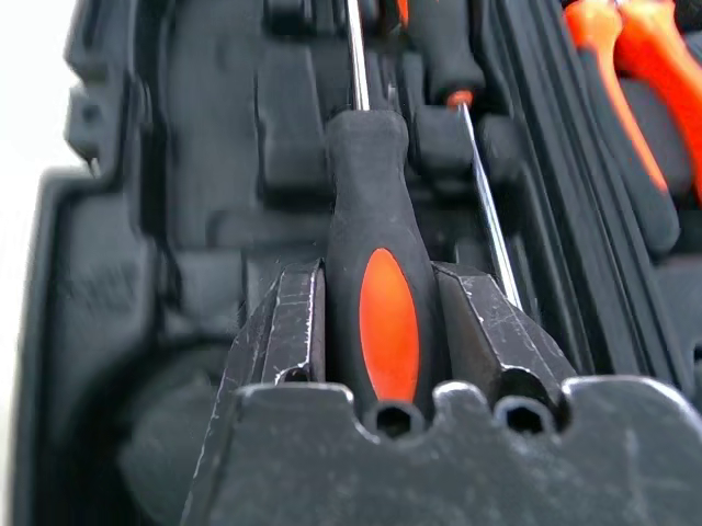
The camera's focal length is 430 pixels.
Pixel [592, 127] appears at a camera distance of 0.13 m.
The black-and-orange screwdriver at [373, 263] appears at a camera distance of 0.09 m.
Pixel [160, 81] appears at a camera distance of 0.14 m.
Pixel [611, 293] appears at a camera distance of 0.11 m.
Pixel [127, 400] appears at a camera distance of 0.10 m.
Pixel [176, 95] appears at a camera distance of 0.14 m.
